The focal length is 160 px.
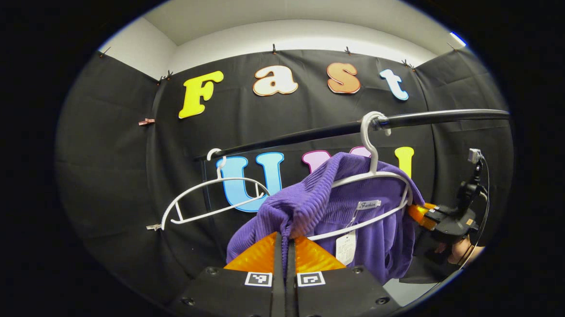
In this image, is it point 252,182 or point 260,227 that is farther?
point 252,182

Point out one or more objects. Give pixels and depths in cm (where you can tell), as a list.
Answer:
- black rail [313, 134]: 21.8 cm
- white plastic hanger [376, 187]
- purple ribbed sweater [378, 247]

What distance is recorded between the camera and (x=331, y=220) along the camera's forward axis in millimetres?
154

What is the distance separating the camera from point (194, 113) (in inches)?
28.93

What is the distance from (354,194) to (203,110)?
851 mm

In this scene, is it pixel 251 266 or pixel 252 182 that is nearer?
pixel 251 266

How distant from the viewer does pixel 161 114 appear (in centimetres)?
72.7

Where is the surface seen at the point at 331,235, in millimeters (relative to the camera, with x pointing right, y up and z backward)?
(54, -97, -145)

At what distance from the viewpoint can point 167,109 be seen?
73.4cm

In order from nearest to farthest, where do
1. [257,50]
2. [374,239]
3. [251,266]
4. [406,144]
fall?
[251,266] < [374,239] < [406,144] < [257,50]

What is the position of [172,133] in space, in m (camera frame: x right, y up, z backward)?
(-0.644, 0.169, -0.726)

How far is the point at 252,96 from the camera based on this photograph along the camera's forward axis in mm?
742

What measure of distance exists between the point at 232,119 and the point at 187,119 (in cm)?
28.6

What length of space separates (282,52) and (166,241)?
1583 mm

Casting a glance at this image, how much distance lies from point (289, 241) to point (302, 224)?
0.025 m

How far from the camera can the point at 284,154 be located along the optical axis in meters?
0.690

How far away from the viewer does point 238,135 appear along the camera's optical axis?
72.7 centimetres

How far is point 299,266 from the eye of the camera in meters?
0.077
